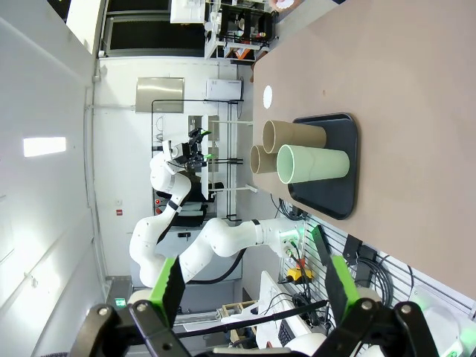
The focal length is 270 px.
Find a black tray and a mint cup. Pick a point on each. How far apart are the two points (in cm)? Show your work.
Black tray: at (331, 196), depth ~ 68.1 cm
Mint cup: at (301, 163), depth ~ 55.1 cm
Offset in the image plane ~ 13.7 cm
Depth offset = 68.1 - 55.1 = 13.0 cm
Distance = sqrt(offset in the image plane**2 + depth offset**2) = sqrt(13.7**2 + 13.0**2) = 18.9 cm
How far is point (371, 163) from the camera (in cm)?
52.9
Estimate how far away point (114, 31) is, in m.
3.809
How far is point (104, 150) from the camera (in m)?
4.086
